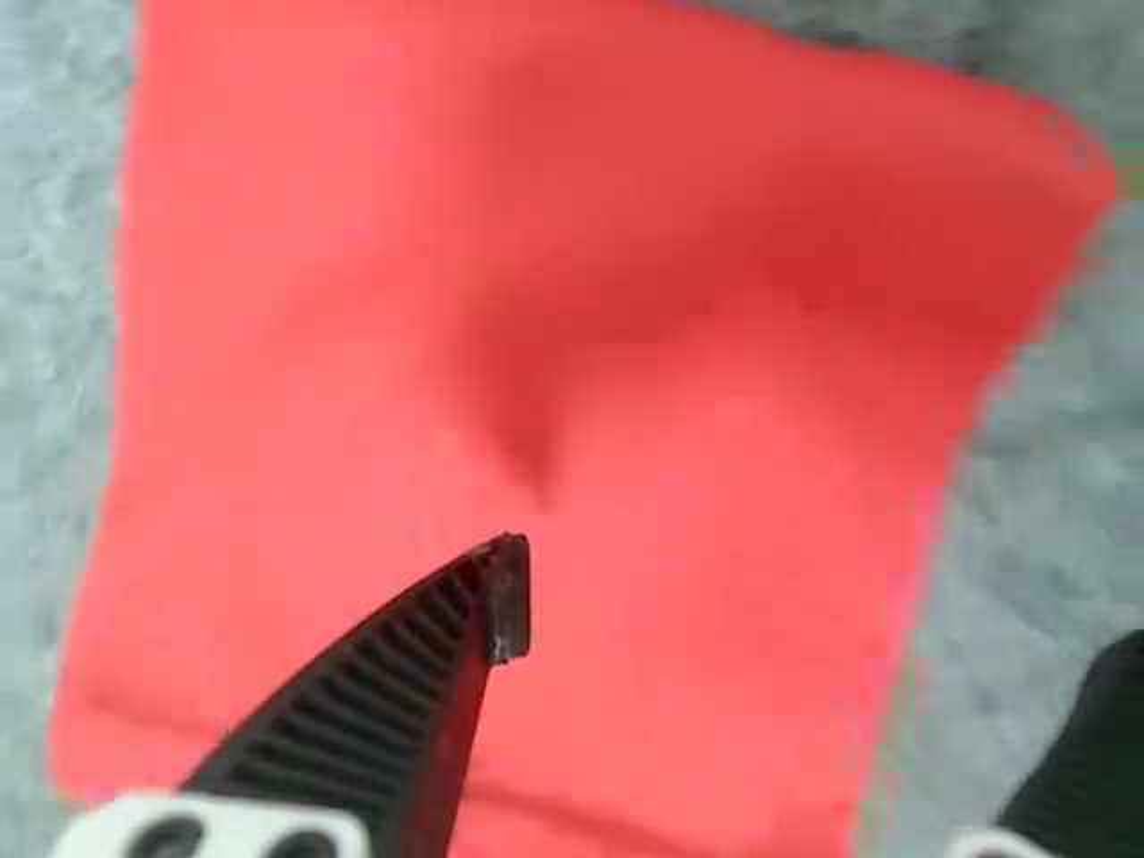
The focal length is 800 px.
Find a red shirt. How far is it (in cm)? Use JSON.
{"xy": [590, 322], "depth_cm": 15.3}
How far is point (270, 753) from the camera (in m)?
0.08
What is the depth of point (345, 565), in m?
0.18
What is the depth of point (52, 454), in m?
0.18
